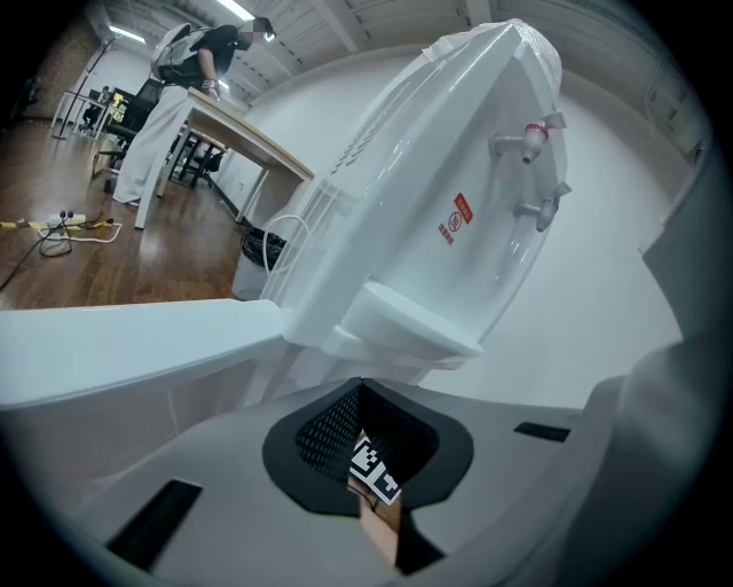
Measured from the camera, pixel <441, 300> is 180 millimetres away.
Of the two, pixel <231, 202> and pixel <518, 252>, the one nearest the camera is pixel <518, 252>.
Along the camera's viewing axis, pixel <481, 202> is 149 millimetres out.
Between pixel <463, 248> and pixel <231, 279>, the object deeper in the scene is pixel <231, 279>.
The range from the camera to pixel <262, 173> is 1237 millimetres.
The distance of pixel <231, 202> from pixel <441, 300> is about 2357 millimetres.
